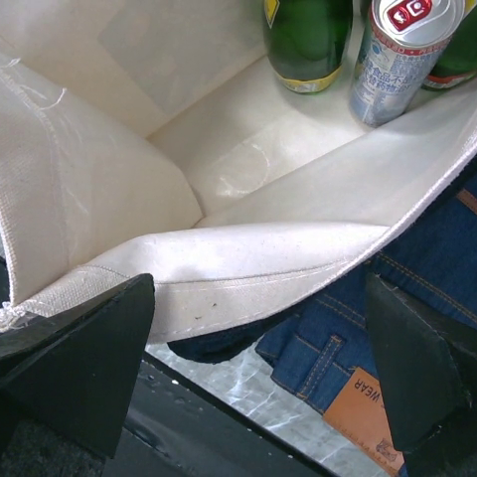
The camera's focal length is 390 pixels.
How far forward must the end effector still travel before its fingertips draw level with the bottle at (306, 32)? Give it in mm. No need to be exact. Digits only.
Answer:
197
Is the gap between the fingertips and the can at (407, 32) smaller than 80 millimetres? Write 1 for yes and 0 for no.
Answer:
0
Say whether the bottle at (306, 32) is left of the gripper. Write 1 for yes and 0 for no.
Answer:
0
